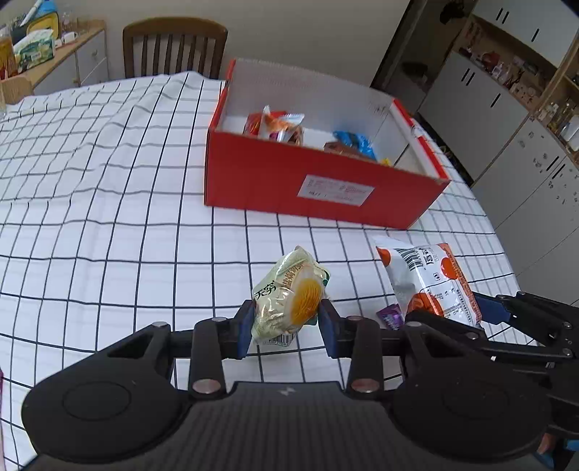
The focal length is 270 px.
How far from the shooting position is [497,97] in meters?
1.380

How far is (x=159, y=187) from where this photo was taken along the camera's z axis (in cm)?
30.0

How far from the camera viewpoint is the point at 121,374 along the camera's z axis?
0.057m

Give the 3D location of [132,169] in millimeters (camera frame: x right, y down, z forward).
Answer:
(-200, -94, 305)

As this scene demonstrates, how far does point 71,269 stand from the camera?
214 millimetres

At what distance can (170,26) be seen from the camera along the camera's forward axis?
0.727 m

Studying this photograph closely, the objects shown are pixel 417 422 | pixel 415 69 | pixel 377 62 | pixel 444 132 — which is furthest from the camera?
pixel 415 69

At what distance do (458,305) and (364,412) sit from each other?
13.9 cm

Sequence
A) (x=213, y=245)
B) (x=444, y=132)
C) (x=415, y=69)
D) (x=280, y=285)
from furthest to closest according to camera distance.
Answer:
(x=415, y=69) → (x=444, y=132) → (x=213, y=245) → (x=280, y=285)

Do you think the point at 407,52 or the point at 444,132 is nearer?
the point at 444,132

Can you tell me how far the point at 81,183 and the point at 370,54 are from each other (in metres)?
1.324

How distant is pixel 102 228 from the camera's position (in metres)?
0.249

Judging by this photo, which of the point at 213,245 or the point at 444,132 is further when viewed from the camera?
the point at 444,132

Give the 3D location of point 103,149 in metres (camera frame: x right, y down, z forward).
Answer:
(-0.263, -0.133, 0.308)

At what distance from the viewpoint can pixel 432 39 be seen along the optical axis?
6.260ft

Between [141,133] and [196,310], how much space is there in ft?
0.938

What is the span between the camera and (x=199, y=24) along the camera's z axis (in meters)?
0.733

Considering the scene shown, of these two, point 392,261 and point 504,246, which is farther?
point 504,246

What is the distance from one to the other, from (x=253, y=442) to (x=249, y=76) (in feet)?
1.406

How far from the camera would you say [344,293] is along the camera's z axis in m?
0.285

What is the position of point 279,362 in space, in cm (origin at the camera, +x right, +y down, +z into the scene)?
(-0.6, 10.9, 22.9)

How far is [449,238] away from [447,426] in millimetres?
422
